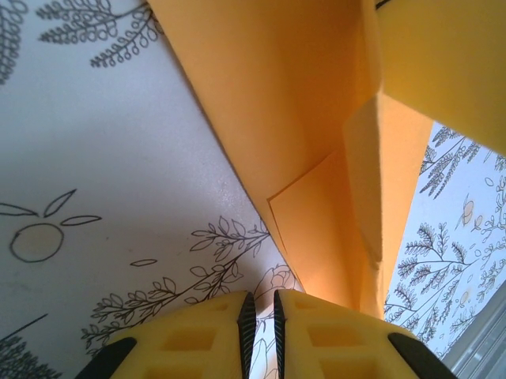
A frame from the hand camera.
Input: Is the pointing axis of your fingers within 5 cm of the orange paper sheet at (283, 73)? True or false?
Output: False.
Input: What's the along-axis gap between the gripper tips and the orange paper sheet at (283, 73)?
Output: ~0.016 m.
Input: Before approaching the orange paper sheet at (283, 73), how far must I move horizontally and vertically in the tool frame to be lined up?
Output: 0.005 m right, 0.064 m up.
